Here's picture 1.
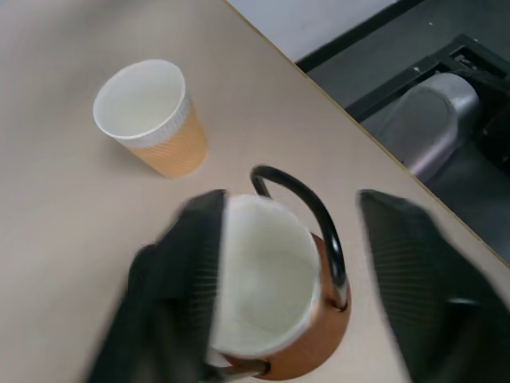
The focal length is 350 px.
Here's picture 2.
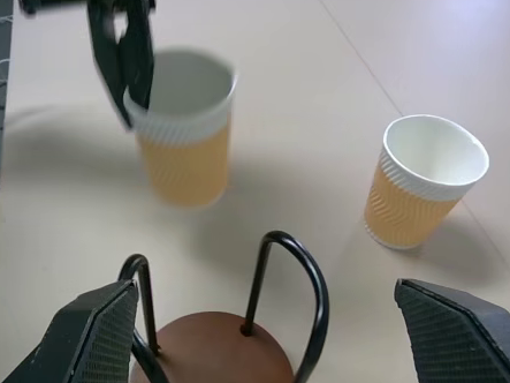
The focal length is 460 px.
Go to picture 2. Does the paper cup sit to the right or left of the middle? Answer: Right
